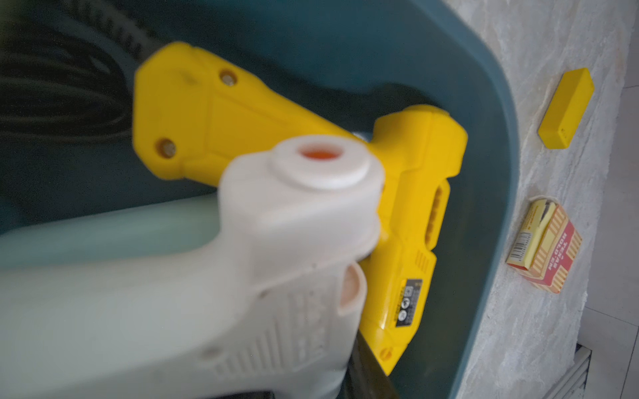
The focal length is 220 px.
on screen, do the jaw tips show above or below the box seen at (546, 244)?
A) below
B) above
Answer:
A
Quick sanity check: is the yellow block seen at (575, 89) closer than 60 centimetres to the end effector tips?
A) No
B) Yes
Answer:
B
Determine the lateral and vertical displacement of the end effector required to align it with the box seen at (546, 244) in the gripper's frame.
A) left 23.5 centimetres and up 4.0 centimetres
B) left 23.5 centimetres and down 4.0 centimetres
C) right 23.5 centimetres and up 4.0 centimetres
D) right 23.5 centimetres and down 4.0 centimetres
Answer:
D
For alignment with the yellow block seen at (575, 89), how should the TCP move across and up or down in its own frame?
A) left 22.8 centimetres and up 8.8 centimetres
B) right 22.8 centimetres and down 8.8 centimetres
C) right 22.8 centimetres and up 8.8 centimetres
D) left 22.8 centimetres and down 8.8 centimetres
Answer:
C
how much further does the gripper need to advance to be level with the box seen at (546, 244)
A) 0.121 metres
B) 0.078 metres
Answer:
A
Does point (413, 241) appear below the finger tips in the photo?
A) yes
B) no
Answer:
B
